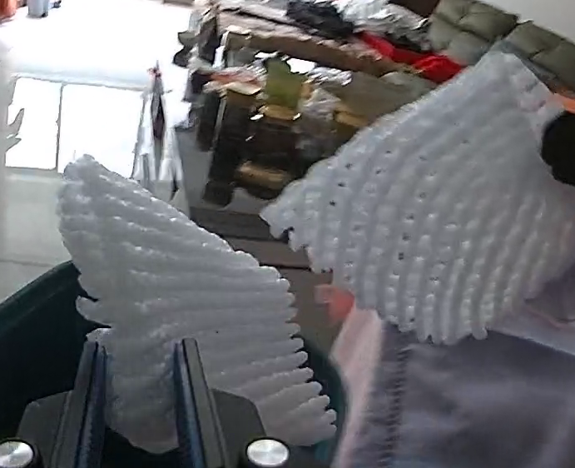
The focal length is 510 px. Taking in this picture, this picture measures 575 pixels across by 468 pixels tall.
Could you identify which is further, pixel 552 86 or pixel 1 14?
pixel 1 14

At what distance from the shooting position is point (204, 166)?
43.52 inches

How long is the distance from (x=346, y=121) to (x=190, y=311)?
988 millimetres

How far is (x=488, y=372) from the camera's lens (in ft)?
0.73

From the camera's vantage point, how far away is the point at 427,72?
2428mm

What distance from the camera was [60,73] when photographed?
232.8 cm

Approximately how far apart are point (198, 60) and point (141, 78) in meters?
1.19

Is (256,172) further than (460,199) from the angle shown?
Yes

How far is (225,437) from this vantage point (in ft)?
0.28

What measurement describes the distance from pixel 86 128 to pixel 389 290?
197.1cm

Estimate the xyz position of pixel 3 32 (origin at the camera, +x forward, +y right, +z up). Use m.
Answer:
(2.738, -1.753, 1.328)

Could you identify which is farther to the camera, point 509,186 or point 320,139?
point 320,139

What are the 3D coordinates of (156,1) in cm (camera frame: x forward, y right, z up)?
(411.0, -107.2, 207.3)

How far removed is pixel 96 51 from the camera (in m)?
2.72

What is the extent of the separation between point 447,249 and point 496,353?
10.6 cm

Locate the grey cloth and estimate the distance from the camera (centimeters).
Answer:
(557, 407), 21.2 centimeters

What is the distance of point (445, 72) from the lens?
7.926 ft

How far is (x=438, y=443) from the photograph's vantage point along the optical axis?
180 millimetres
